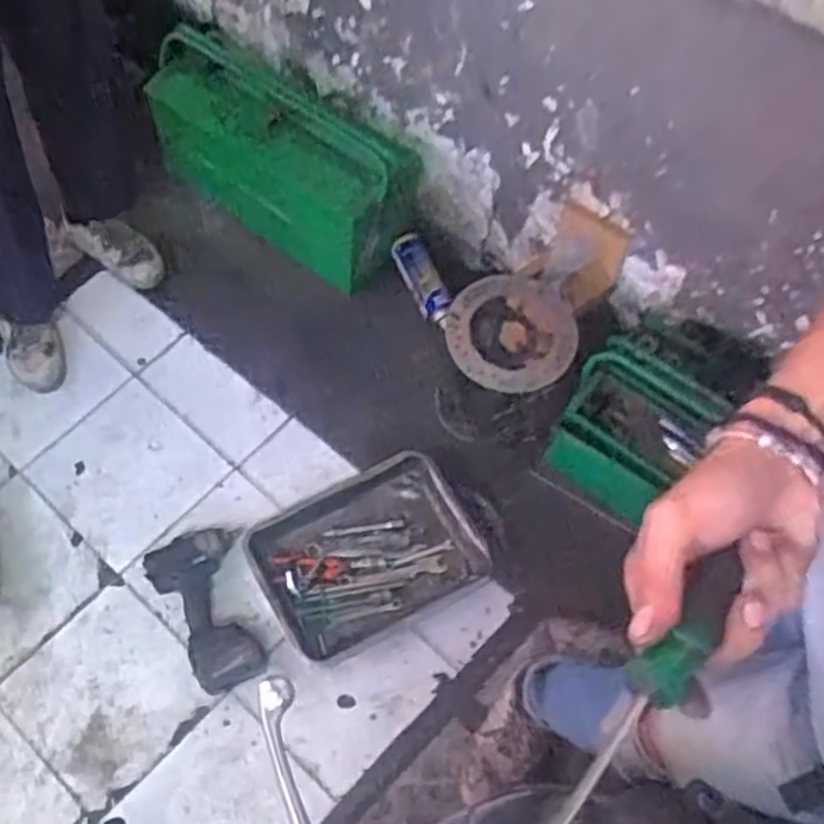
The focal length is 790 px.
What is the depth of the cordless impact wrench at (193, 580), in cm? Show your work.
Edge pixels: (180, 535), (251, 680)
Physical size across the line of sight ≈ 28.3 cm
Size in the image = sqrt((251 - 180)^2 + (680 - 535)^2) = 161 px
Depth = focal length * physical size / size in the image = 790 * 28.3 / 161 = 138.9 cm
